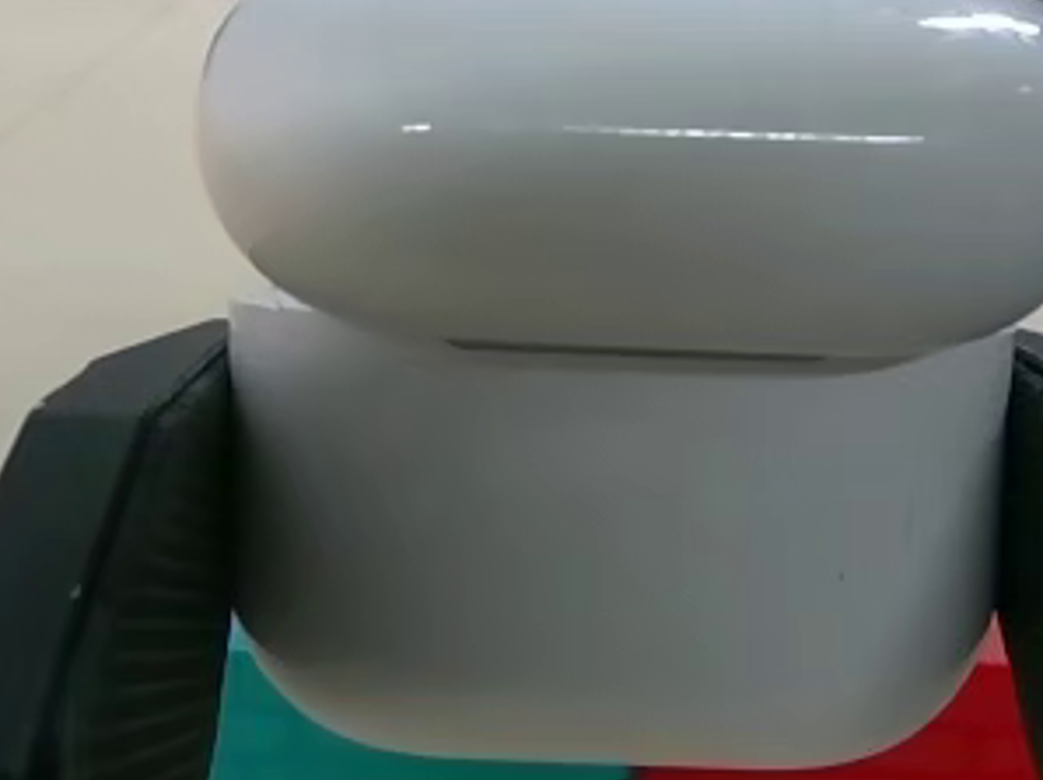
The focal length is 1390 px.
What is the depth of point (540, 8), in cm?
7.7
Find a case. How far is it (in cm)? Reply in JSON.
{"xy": [652, 379], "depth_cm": 8.1}
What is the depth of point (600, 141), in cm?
7.3
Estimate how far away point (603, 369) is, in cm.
8.1
